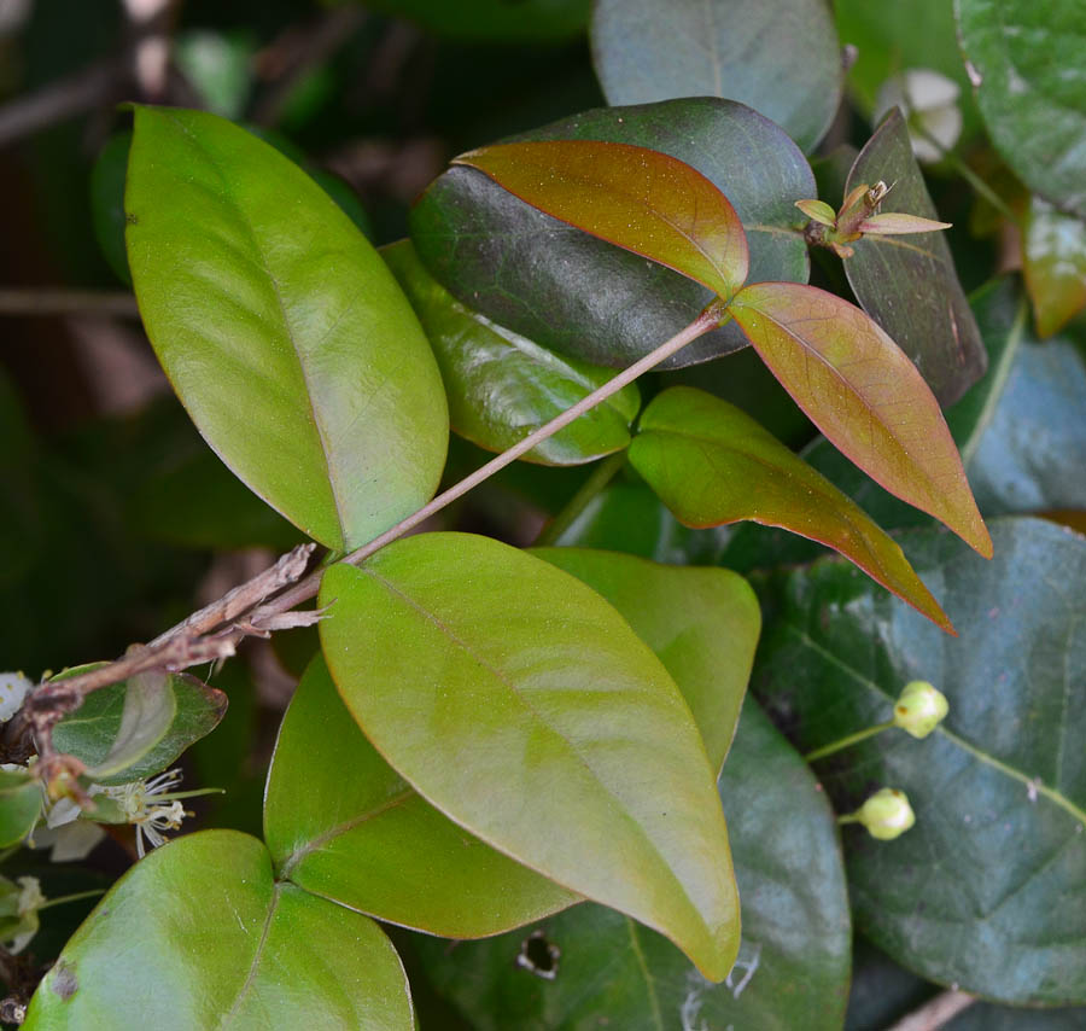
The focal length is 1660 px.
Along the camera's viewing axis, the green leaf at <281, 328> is 15.3 centimetres out.
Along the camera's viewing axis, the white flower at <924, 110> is 21.4 centimetres out.
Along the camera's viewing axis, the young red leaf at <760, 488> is 15.0 centimetres out.
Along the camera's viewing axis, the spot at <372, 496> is 15.0 centimetres out.
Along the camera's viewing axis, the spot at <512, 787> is 13.1 centimetres out.
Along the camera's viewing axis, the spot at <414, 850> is 14.7 centimetres out.
